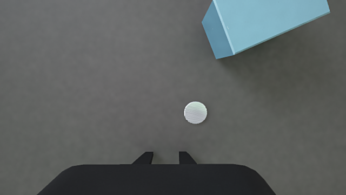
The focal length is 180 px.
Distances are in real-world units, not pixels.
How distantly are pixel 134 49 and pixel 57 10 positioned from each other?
0.230ft

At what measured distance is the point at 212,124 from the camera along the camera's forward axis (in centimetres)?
15.9

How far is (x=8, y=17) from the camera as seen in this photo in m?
0.149

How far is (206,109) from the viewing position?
0.507ft

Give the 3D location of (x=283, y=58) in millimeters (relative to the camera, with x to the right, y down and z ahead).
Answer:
(91, -32, 148)

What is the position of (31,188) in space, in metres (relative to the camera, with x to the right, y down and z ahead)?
(-0.138, 0.089, 0.175)

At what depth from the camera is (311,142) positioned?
15.9cm

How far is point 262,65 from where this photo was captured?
149 millimetres

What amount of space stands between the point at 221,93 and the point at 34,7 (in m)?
0.171

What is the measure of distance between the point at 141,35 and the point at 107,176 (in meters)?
0.110

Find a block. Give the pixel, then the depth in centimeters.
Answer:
(255,22), 9.7 centimeters

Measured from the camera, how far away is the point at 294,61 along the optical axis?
0.148 m

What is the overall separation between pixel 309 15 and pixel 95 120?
17.0 cm

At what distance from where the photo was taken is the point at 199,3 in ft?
0.469

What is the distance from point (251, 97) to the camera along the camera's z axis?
0.505ft

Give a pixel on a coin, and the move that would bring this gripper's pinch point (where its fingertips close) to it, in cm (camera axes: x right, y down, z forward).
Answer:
(195, 112), offset (2.6, -3.8, -0.8)

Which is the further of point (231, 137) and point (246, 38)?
point (231, 137)
